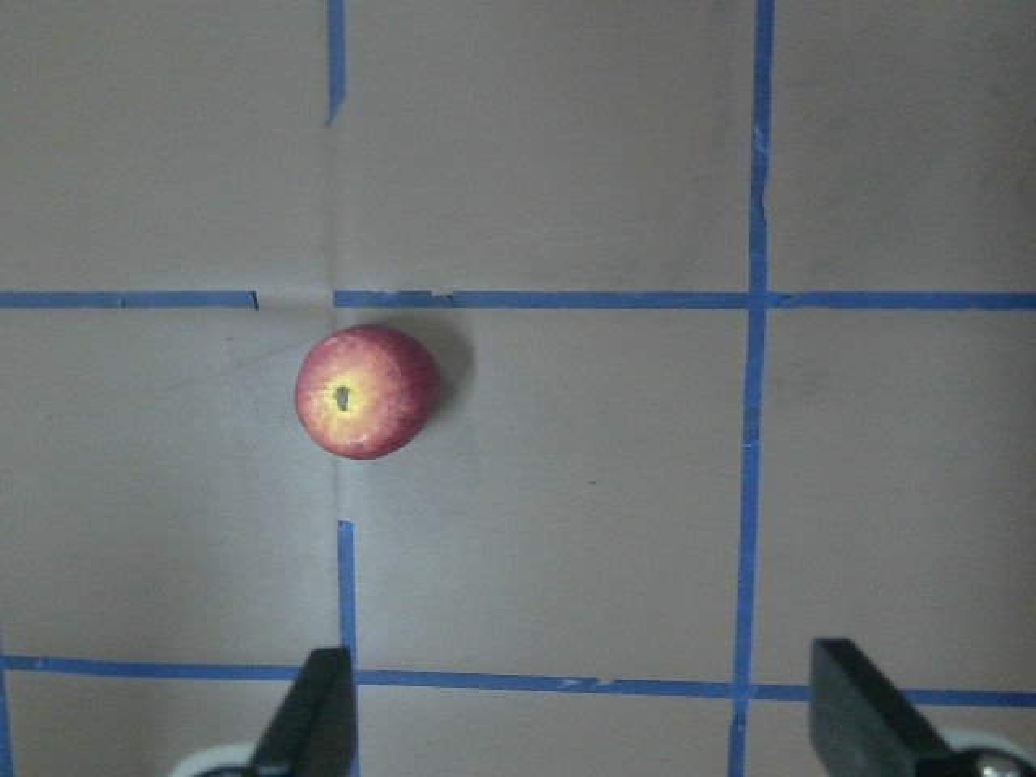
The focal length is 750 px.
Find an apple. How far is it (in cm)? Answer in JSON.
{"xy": [368, 379], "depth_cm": 38.7}
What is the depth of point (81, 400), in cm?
46.2
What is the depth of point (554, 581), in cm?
45.9
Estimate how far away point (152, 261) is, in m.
0.449
